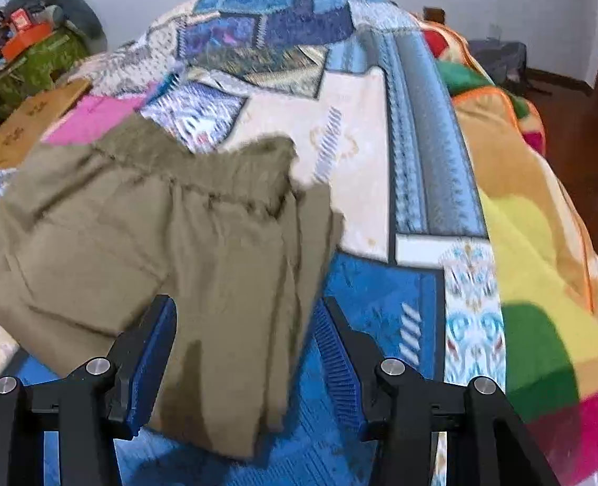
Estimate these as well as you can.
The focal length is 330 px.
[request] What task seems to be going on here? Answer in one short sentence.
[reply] A gripper seems to be handling or folding a piece of clothing.
[request] Which lies at the greater depth: the surface at (370, 67) or the surface at (470, 18)?
[reply] the surface at (470, 18)
[request] Depth of the spot located at (37, 60) from the viewer? Use m.
[reply] about 0.963 meters
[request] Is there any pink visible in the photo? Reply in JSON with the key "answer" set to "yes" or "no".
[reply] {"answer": "yes"}
[request] Guess how far the surface at (273, 242) is from the lens. Use m.
[reply] about 0.188 meters
[request] For my depth test, please say which of the olive-khaki pants located at (168, 245) and the patchwork bedspread located at (363, 150) is the farther object.
[reply] the patchwork bedspread
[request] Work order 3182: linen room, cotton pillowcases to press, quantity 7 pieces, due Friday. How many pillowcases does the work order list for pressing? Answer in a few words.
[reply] 7 pieces
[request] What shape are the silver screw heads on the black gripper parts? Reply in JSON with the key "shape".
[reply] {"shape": "round"}
